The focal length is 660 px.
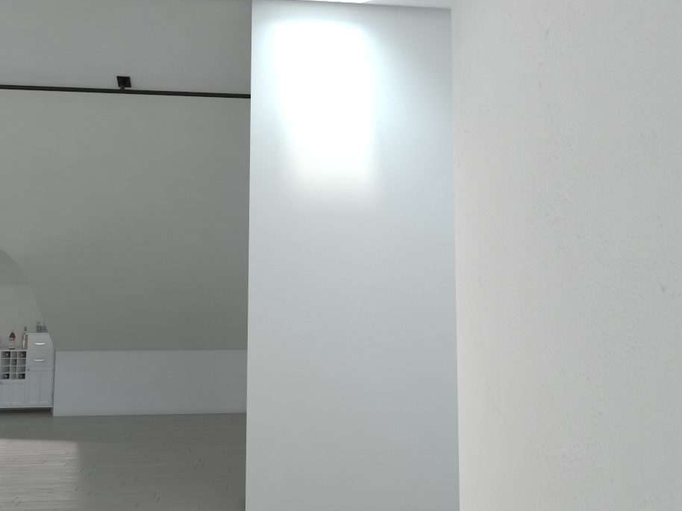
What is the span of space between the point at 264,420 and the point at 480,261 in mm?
3224

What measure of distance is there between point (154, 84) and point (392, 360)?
3.47 m

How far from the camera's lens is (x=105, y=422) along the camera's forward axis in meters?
8.80

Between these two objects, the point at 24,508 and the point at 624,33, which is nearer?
the point at 624,33

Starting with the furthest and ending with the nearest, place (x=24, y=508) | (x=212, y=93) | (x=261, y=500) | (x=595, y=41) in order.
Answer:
1. (x=212, y=93)
2. (x=24, y=508)
3. (x=261, y=500)
4. (x=595, y=41)

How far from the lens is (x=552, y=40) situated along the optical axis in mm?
1391

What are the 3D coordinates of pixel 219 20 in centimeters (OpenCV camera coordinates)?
(-107, -206, 576)

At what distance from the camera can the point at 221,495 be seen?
5.39 metres

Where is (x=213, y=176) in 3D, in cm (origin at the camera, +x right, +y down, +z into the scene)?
(-137, -85, 712)

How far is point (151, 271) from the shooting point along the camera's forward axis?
27.0 ft

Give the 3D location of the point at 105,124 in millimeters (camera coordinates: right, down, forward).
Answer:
(-2326, -1298, 6491)

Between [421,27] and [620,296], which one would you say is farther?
[421,27]

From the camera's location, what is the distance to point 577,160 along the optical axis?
50.4 inches

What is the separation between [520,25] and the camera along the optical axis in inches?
61.4

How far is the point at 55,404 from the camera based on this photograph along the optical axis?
9313 millimetres

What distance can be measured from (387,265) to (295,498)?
178cm

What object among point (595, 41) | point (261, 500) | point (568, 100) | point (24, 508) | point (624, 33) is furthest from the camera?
point (24, 508)

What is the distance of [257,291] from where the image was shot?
475 cm

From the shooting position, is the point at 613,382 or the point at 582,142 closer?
the point at 613,382

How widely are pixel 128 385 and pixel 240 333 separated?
178 cm

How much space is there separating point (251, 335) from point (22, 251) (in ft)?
14.5

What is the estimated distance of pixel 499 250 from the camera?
1.69 m

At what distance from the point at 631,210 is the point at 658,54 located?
25 cm
